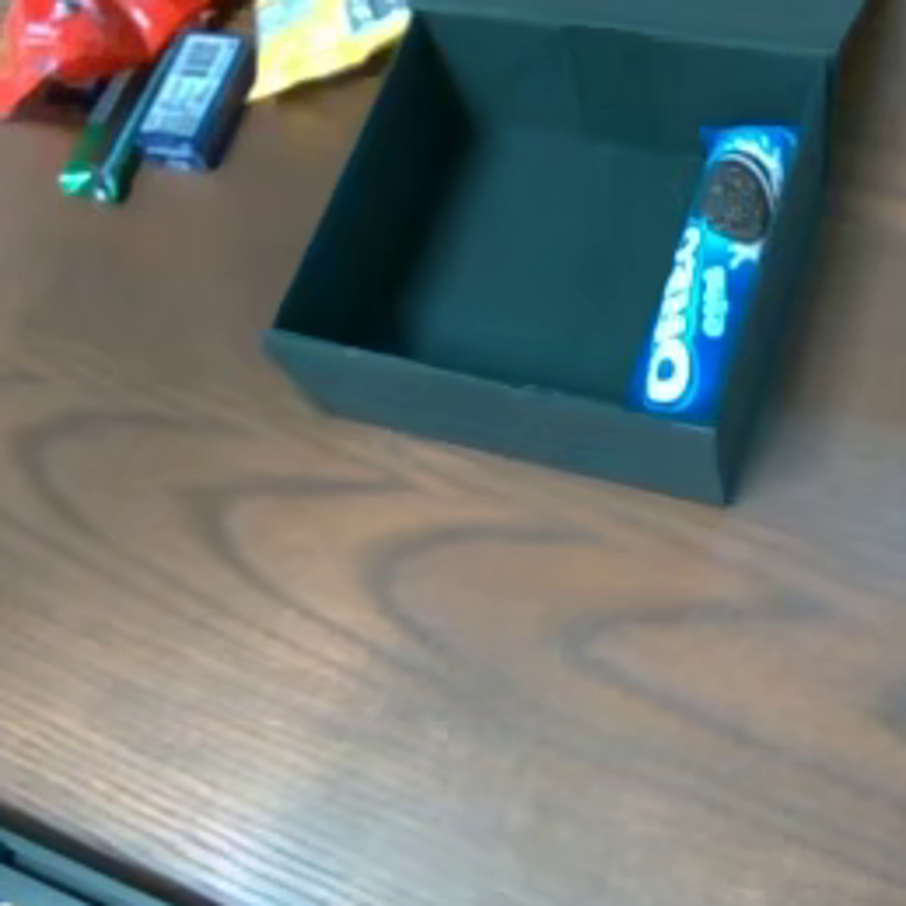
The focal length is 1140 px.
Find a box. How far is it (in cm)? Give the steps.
Pixel: (596, 47)
Opposite edges: (370, 111), (813, 230)
Size in pixels = √((813 − 370)² + (230 − 111)²) = 459 px
Actual size ≈ 21.0 cm
Depth = focal length × actual size ÷ size in pixels = 1140 × 21.0 ÷ 459 = 52.2 cm
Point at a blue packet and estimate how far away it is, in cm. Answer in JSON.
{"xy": [704, 316], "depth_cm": 47.8}
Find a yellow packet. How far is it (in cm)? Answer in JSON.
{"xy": [344, 29], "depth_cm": 58.6}
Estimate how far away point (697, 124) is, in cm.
53.3
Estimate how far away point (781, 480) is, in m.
0.49
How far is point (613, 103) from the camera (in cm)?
53.6
